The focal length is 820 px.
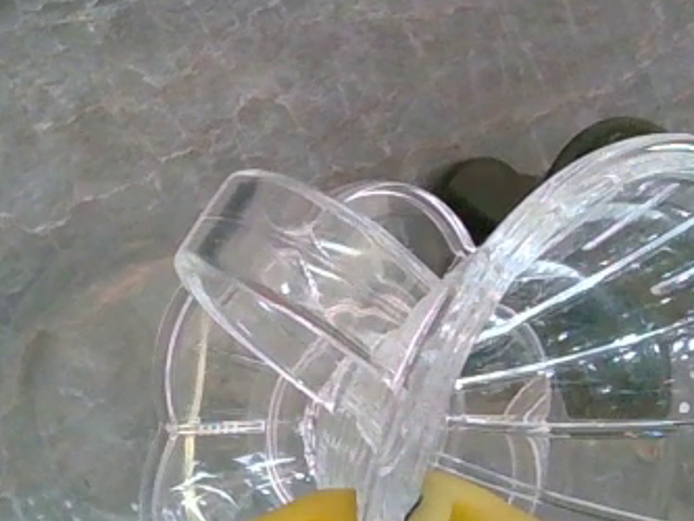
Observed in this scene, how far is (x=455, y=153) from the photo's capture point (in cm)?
34.5

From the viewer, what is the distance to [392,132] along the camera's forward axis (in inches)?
12.93

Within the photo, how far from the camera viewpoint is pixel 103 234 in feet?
0.872

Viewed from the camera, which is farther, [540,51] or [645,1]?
[645,1]

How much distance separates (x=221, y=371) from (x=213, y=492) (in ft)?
0.130

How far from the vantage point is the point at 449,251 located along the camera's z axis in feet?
1.043

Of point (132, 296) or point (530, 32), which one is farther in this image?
point (530, 32)

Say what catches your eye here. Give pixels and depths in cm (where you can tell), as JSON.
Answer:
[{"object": "brown handle", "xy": [488, 194], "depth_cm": 32.7}, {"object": "clear plastic dripper", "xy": [659, 346]}]

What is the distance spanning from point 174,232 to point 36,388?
6.5 centimetres

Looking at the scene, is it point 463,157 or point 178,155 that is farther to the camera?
point 463,157

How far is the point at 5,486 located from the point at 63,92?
0.121 metres

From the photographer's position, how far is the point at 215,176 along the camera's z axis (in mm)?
287

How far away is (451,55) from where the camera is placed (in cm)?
34.7

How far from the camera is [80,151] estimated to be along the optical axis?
26.2cm

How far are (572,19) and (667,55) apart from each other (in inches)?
2.94

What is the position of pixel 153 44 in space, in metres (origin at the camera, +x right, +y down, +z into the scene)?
(-0.065, -0.073, 0.276)

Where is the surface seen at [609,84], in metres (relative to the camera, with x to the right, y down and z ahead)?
(0.131, -0.088, 0.401)

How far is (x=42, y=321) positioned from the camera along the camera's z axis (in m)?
0.255
